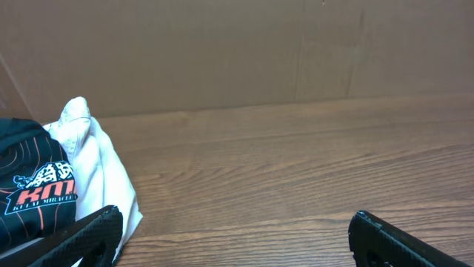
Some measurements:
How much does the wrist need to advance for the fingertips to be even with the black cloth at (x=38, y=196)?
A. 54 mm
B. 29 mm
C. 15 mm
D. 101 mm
D
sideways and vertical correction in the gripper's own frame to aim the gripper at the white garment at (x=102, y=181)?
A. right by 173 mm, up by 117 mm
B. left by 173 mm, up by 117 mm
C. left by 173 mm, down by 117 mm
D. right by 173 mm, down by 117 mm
C
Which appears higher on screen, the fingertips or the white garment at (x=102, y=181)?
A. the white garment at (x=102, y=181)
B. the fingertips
A
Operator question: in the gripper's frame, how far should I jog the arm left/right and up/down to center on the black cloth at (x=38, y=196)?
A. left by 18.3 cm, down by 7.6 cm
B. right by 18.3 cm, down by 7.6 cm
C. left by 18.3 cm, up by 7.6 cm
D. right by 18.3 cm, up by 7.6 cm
A
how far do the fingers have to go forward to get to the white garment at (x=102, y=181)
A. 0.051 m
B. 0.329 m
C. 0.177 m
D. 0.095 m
C
